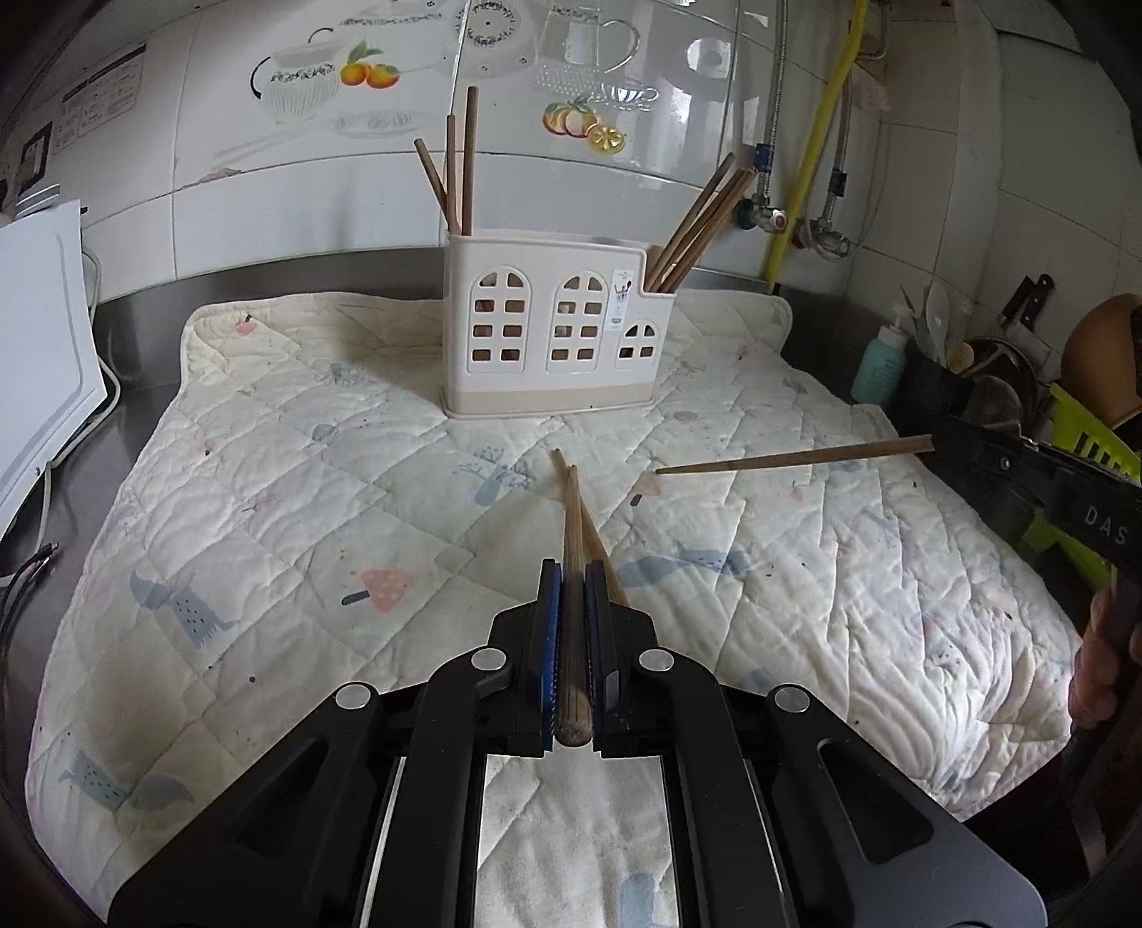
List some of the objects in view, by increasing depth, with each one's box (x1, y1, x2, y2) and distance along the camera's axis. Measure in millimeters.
- black utensil holder: [888, 351, 974, 436], 449 mm
- teal soap bottle: [850, 306, 909, 408], 514 mm

